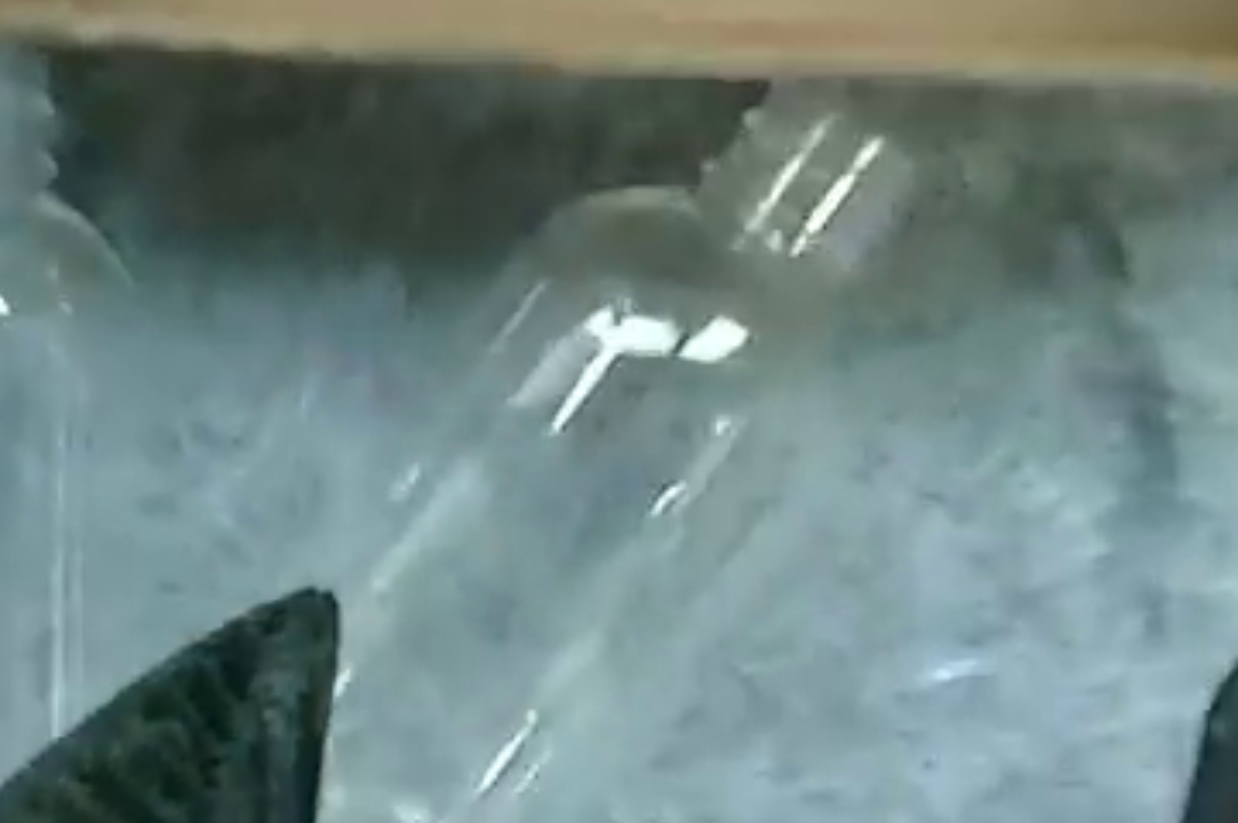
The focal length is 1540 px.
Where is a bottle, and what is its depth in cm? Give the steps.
Position in the image: (522, 642)
Edges: (399, 492), (707, 651)
Size in the image = sqrt((707 - 399)^2 + (651 - 492)^2) = 347 px
True size: about 4.1 cm
Distance from the camera = focal length * true size / size in the image = 1540 * 4.1 / 347 = 18.2 cm
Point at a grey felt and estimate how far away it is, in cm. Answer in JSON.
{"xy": [1177, 389], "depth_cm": 16.6}
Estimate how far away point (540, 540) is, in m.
0.18
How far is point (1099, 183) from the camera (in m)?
0.17
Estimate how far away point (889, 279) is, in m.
0.17
